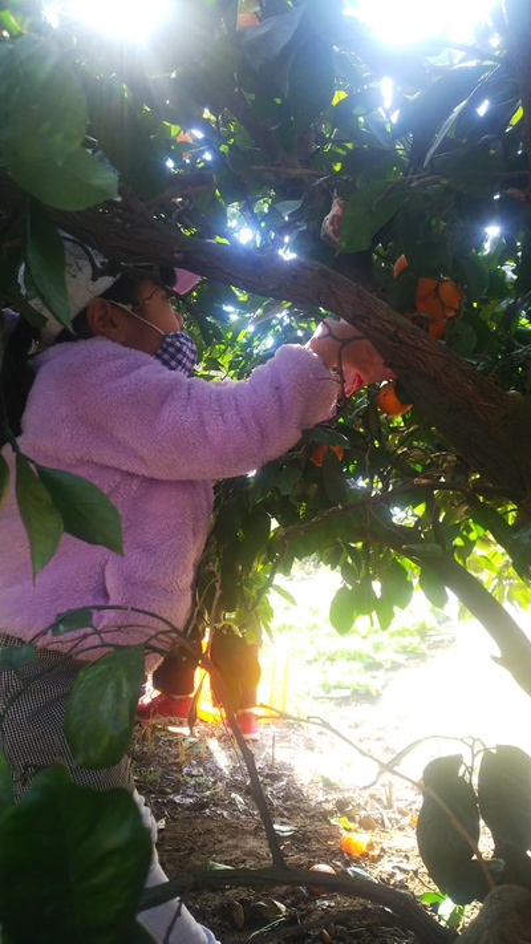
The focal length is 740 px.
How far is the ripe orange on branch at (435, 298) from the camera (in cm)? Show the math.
Edges: (415, 298), (461, 298)
True span: about 5.5 cm
Apparent span = 461 - 415 = 46 px
Depth = focal length * true span / apparent span = 740 * 5.5 / 46 = 88.5 cm
